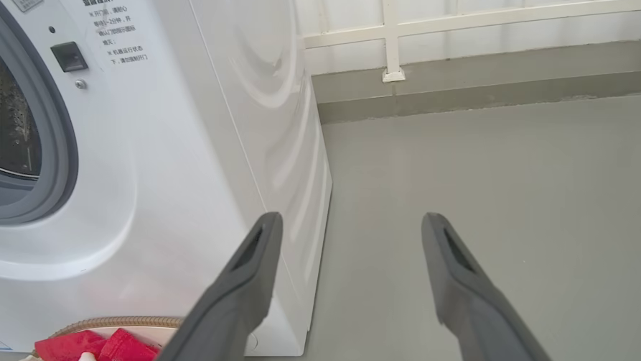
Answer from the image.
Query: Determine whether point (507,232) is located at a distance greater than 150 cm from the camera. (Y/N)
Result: N
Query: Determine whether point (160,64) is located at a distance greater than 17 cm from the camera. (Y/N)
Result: Y
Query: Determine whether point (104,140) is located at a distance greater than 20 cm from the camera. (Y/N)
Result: Y
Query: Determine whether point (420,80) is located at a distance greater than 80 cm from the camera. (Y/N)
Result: Y
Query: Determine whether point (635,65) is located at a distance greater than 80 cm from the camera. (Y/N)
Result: Y
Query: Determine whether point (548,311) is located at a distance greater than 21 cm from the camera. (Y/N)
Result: Y
